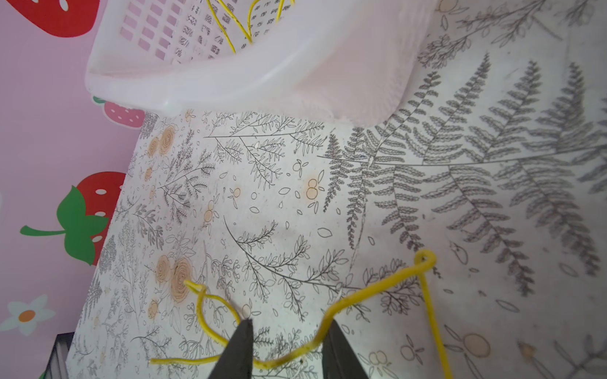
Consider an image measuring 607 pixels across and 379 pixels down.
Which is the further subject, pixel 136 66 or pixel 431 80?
pixel 136 66

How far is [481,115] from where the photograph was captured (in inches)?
4.78

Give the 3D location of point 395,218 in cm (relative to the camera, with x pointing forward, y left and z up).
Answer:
(13.2, -4.8, -1.5)

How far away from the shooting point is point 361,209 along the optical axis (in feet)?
0.472

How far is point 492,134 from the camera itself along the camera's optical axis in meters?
0.117

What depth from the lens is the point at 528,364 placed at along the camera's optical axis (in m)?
0.094

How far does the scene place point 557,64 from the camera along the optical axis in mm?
110

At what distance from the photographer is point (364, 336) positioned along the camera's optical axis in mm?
127

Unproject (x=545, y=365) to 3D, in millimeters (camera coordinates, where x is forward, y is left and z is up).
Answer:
(92, -85, -59)

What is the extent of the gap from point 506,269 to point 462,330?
3.0 cm

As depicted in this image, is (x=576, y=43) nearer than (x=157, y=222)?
Yes

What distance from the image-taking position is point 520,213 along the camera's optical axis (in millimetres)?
105

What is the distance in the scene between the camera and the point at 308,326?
146 millimetres

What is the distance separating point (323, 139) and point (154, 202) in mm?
246

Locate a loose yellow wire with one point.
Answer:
[370,291]

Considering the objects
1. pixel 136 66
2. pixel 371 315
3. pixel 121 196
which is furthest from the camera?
pixel 121 196

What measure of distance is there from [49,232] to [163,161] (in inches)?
9.96

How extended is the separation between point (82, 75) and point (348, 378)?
0.523 meters
